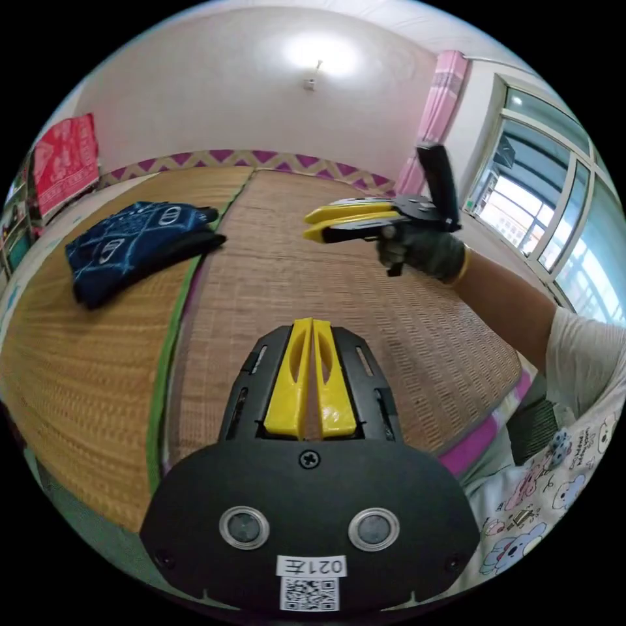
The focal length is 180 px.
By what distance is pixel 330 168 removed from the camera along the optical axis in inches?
67.68

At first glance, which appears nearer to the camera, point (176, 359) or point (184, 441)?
point (184, 441)

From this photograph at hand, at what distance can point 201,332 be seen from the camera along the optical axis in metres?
0.260

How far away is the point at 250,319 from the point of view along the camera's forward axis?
0.305 metres

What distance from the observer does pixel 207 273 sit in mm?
344

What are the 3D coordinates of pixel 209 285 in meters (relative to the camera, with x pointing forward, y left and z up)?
(0.326, 0.212, 0.068)

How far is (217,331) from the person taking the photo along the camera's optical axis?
270mm

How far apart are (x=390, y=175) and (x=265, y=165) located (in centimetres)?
151.5

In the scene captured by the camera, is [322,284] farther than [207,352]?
Yes

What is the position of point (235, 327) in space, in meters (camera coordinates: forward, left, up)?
(0.285, 0.133, -0.014)

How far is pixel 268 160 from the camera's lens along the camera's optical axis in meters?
1.550

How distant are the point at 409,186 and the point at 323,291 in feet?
7.131

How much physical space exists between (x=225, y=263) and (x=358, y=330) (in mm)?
325

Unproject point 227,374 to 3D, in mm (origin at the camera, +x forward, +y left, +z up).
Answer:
(233, 124, -77)

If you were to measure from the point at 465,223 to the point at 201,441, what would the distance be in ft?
7.084

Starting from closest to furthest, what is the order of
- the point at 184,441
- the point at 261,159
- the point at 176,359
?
the point at 184,441 < the point at 176,359 < the point at 261,159

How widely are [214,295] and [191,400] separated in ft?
0.642

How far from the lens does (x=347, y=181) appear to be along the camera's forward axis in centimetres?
185.9

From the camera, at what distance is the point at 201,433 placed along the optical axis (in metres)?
0.170

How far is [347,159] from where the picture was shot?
64.37 inches

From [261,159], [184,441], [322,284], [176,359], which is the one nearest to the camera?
[184,441]

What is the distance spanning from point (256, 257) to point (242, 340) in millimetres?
239

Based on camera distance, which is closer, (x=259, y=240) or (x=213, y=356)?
(x=213, y=356)
